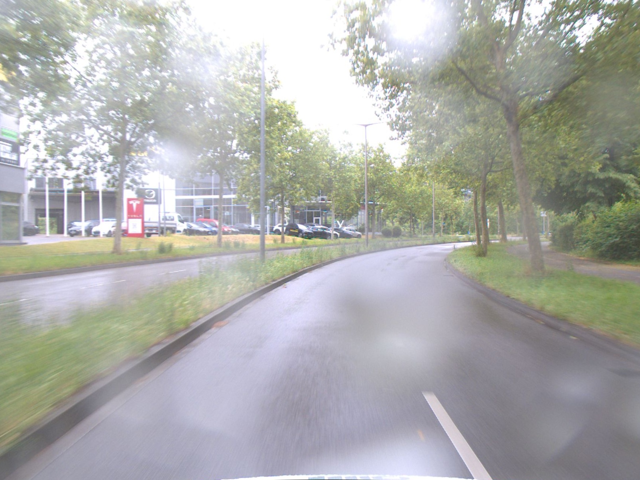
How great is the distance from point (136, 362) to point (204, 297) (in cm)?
419

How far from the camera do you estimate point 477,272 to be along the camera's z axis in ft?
77.3

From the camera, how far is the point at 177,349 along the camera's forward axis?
8.31 m

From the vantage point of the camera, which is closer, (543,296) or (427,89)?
(543,296)

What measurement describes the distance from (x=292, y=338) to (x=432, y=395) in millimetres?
3676

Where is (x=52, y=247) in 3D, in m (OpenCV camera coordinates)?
(-16.57, 0.44, 40.11)

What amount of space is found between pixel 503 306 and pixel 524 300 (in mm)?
1548

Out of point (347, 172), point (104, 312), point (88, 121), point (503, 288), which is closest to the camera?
point (104, 312)

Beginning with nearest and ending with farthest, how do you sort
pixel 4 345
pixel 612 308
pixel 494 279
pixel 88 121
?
pixel 4 345, pixel 612 308, pixel 494 279, pixel 88 121

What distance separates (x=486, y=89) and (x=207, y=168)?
26.0 meters

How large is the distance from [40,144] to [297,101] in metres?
19.4

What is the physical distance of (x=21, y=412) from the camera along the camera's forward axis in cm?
469

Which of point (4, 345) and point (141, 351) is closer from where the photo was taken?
point (4, 345)

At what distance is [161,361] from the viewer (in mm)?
7569

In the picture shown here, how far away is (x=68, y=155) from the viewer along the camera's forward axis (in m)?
29.8

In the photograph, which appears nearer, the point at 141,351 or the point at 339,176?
the point at 141,351

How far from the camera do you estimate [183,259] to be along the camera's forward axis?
3453cm

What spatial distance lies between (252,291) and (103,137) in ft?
66.3

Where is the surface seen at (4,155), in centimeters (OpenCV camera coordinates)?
(-1911, -485, 3924)

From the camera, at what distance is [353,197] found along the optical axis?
245 feet

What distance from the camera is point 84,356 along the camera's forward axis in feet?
20.2

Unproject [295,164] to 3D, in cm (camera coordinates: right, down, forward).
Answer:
(-217, -648, 5813)

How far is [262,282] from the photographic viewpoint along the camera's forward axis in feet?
55.4
